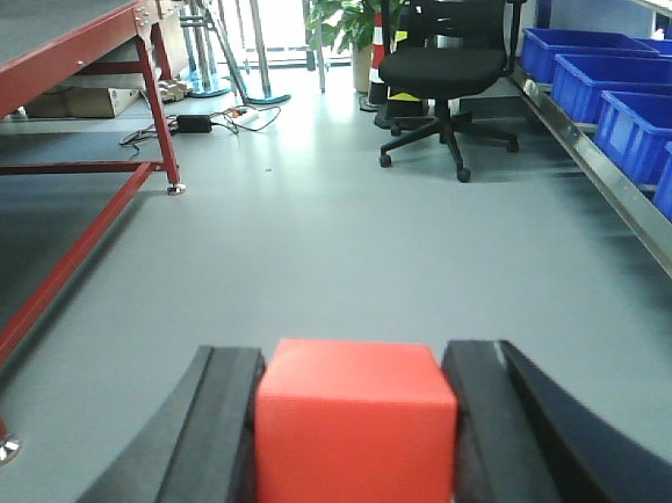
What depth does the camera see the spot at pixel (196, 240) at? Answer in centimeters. 209.4 centimeters
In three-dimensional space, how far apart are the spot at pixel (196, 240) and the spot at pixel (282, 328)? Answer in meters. 0.622 meters
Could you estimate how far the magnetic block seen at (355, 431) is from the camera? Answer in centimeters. 9.0 centimeters
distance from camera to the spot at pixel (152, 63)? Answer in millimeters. 2165 millimeters
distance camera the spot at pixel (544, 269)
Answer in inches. 71.3 inches
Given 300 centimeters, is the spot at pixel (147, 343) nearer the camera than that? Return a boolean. True
